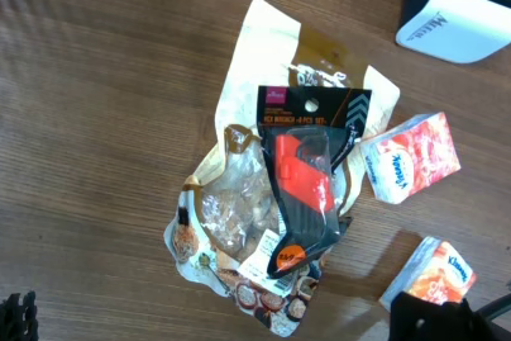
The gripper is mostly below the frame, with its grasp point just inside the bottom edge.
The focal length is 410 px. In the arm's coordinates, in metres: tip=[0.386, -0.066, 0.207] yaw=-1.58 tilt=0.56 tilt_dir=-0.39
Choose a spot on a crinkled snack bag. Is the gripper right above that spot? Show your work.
Crinkled snack bag: at (224, 232)
Going straight down, the gripper lands at: (160, 243)
Offset right in the image ≈ 0.042 m
Offset up in the image ≈ 0.010 m
Image right, in the arm's axes = (cos(yaw), sin(yaw)) = (cos(-1.58), sin(-1.58)) = (-0.009, -1.000)
Image up, in the arm's axes = (-sin(yaw), cos(yaw)) = (1.000, -0.009)
Move = offset right × image right + offset up × image up = 0.042 × (-0.009, -1.000) + 0.010 × (1.000, -0.009) = (0.010, -0.042) m
Goal = tip + move = (0.386, -0.066) + (0.010, -0.042) = (0.396, -0.108) m
Length of the move = √(0.010² + (-0.042)²) = 0.043 m
Lined up (within 0.02 m)? 0.043 ≥ 0.02, so no
